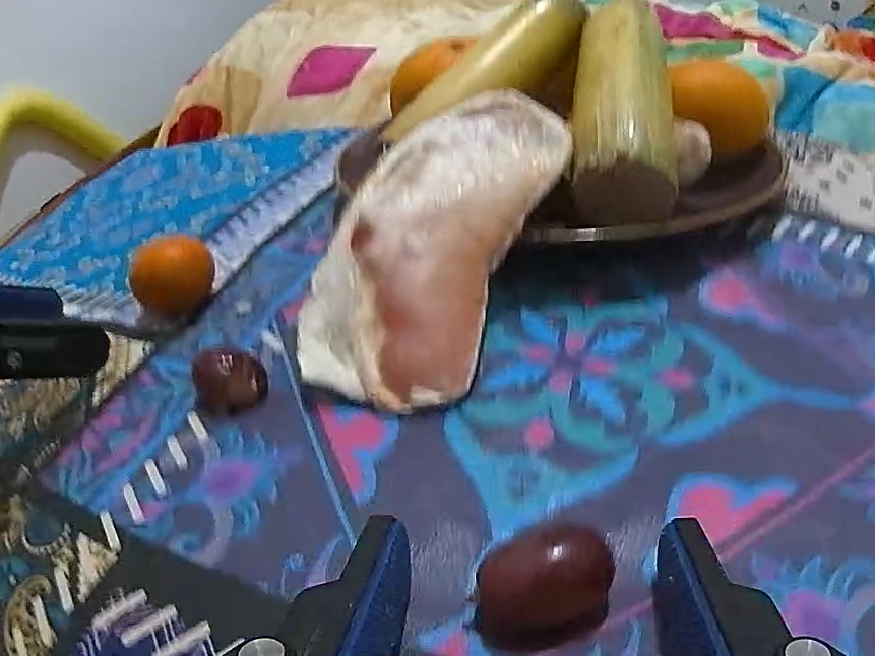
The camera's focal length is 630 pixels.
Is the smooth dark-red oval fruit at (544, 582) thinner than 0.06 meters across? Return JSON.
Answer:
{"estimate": true}
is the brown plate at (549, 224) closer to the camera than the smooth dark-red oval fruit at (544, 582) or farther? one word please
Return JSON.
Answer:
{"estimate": "farther"}
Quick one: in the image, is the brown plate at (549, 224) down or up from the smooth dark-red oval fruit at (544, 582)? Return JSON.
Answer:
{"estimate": "up"}
